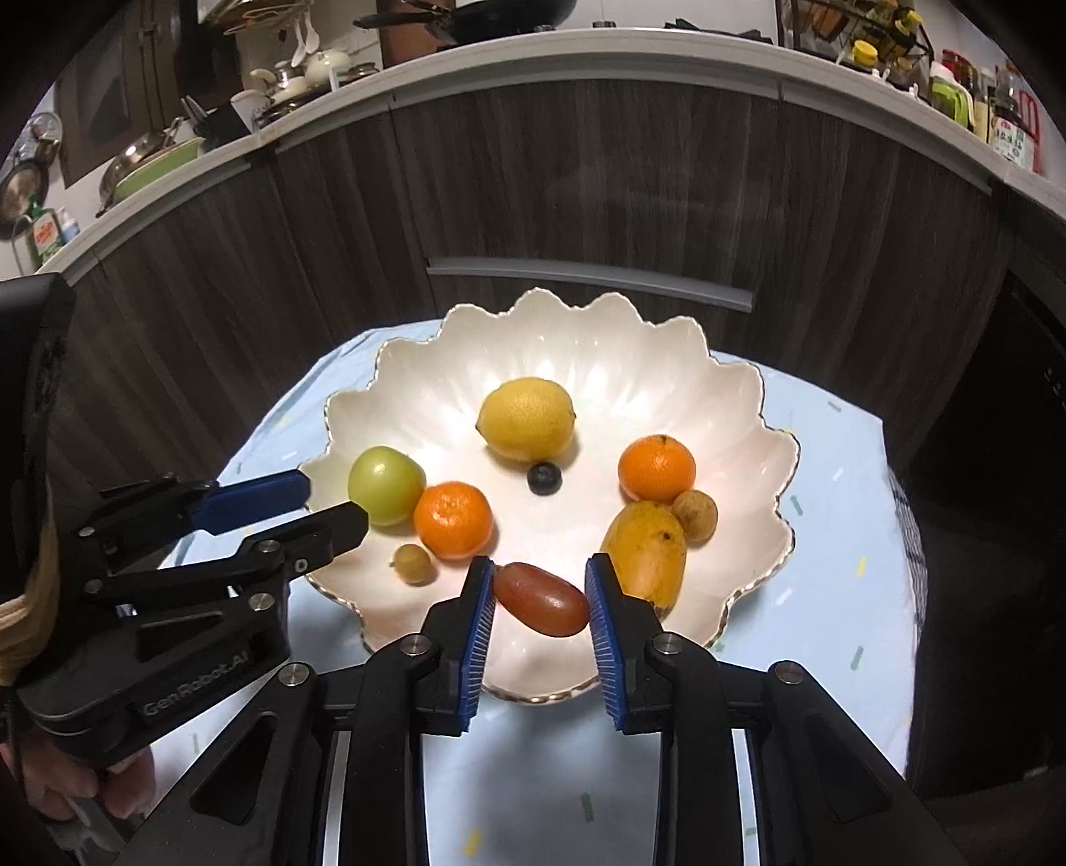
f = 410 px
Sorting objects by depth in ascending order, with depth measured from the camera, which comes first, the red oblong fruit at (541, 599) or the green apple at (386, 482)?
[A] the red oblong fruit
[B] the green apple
[A] the red oblong fruit
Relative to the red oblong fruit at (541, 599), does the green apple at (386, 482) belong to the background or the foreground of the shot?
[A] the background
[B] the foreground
[A] the background
